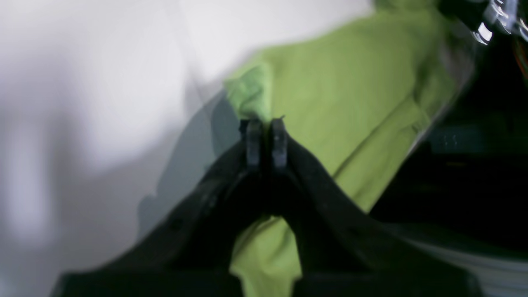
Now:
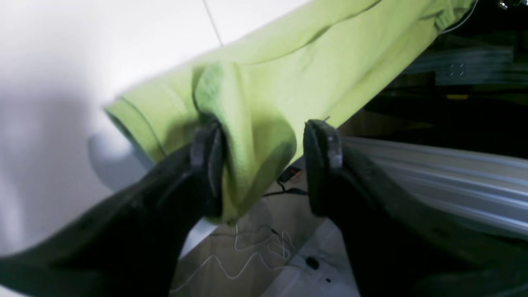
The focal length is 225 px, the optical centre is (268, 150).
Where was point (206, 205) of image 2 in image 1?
on the gripper
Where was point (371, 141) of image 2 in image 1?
hidden
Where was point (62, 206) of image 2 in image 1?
out of view
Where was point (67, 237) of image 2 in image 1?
on the gripper
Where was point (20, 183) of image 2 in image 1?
out of view
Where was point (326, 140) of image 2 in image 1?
on the gripper
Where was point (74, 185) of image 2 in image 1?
out of view
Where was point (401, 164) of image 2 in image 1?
hidden
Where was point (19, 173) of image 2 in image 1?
out of view
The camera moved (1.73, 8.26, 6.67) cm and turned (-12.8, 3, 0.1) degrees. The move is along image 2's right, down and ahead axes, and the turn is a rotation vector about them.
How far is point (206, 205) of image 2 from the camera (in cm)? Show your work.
In image 1: it moves with the camera, so can't triangulate
Depth by eye ~ 8.9 cm
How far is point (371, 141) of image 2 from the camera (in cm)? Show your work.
In image 1: hidden, so can't triangulate
Depth by eye ~ 38.0 cm
